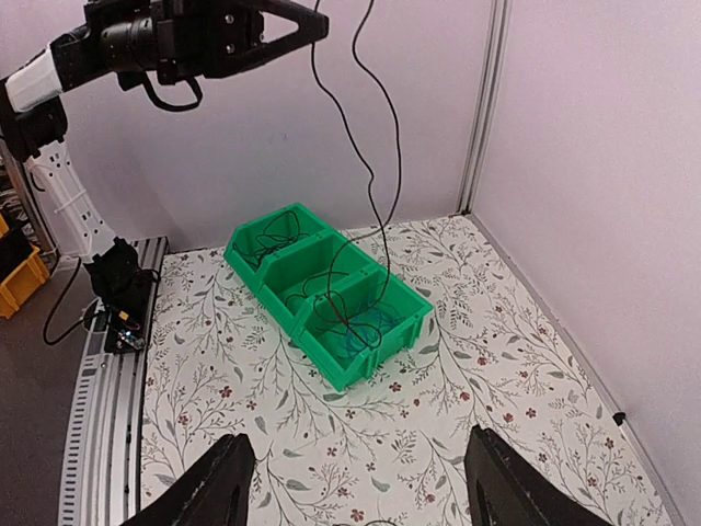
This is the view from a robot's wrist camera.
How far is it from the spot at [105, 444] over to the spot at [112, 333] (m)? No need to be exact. 0.21
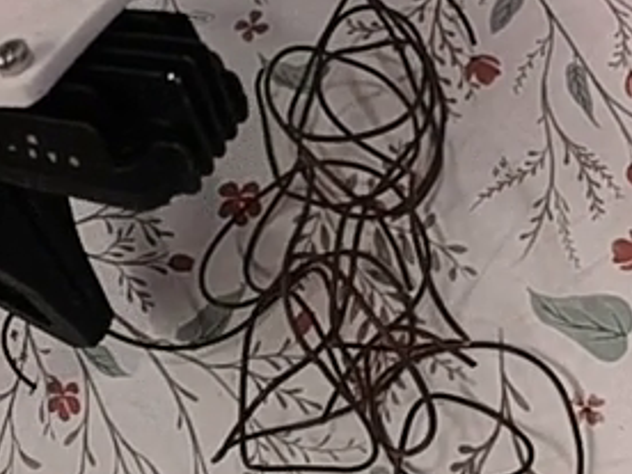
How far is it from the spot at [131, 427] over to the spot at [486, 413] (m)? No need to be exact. 0.12
